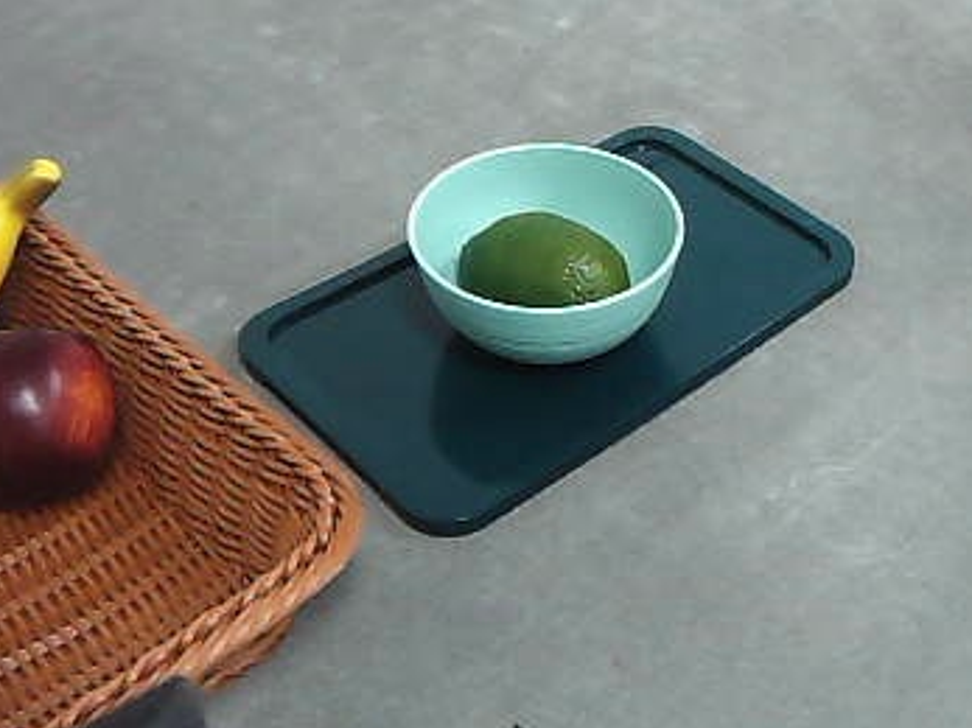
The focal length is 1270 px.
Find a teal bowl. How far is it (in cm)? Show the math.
Position in the image: (586, 186)
Opposite edges: (413, 253), (679, 253)
Size in the image = 679 - 413 = 266 px
Actual size ≈ 11.8 cm
Depth = focal length * actual size / size in the image = 1270 * 11.8 / 266 = 56.3 cm
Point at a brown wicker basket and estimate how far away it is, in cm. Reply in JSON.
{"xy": [138, 581], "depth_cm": 47.5}
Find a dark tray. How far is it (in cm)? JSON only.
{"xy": [457, 432], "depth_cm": 54.3}
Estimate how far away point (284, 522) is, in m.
0.455
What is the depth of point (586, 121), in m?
0.723
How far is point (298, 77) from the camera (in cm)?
74.3
